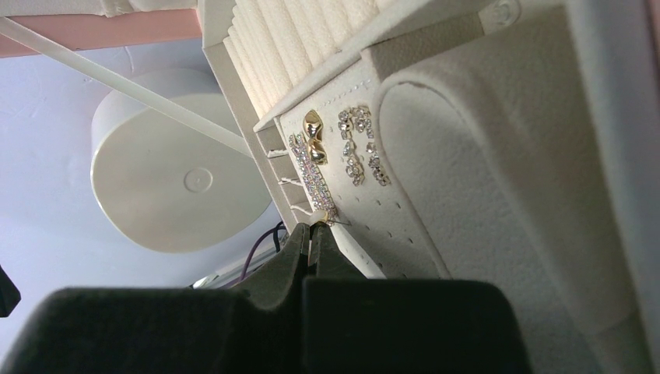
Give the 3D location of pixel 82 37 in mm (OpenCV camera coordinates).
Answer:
(-148, -91, 198)

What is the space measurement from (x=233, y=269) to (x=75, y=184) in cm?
40.1

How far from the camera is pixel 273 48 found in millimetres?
157

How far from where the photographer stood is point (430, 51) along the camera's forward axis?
3.22 inches

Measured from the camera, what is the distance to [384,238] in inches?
4.76

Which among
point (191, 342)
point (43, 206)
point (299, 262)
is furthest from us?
point (43, 206)

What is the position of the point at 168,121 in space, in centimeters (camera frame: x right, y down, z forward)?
(-19.6, -8.3, 40.6)

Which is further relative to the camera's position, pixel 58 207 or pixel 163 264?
pixel 163 264

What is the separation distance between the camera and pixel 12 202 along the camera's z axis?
1.804 feet

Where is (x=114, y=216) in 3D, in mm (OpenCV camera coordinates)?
(-272, 33, 420)

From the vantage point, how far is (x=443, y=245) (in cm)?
7.2

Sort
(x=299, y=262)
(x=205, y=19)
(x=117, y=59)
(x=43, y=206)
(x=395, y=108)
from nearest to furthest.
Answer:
(x=395, y=108) → (x=299, y=262) → (x=205, y=19) → (x=117, y=59) → (x=43, y=206)

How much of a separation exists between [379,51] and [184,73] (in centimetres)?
51.4

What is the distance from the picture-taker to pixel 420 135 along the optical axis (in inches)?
2.42

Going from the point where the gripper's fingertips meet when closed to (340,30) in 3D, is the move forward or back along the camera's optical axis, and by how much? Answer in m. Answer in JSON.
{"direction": "back", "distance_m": 0.049}

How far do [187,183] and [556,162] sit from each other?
46.0cm

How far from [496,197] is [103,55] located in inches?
24.63

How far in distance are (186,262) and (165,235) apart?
1.185 ft

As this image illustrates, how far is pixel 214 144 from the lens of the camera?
447mm

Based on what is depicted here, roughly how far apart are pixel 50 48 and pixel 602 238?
26.2 cm

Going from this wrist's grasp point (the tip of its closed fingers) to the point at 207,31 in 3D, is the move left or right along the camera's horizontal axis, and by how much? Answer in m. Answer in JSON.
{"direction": "left", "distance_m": 0.066}

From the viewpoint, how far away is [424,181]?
0.221ft

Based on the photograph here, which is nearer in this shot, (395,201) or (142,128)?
(395,201)

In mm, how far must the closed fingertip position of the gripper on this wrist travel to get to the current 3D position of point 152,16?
174

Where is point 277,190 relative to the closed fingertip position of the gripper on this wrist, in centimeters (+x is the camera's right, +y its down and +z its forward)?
(-3.0, -1.8, 9.5)

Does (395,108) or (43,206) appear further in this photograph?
(43,206)

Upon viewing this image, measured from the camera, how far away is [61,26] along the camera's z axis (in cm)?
19.3
